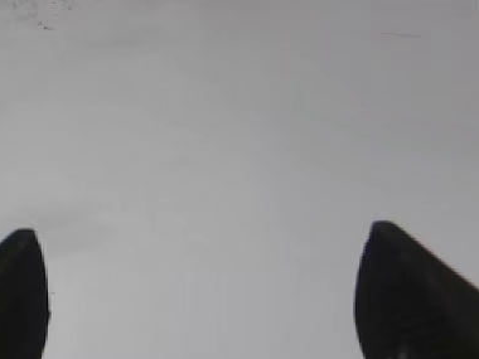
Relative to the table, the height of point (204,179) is 0.000 m.
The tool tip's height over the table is 0.198 m.
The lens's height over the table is 0.313 m.
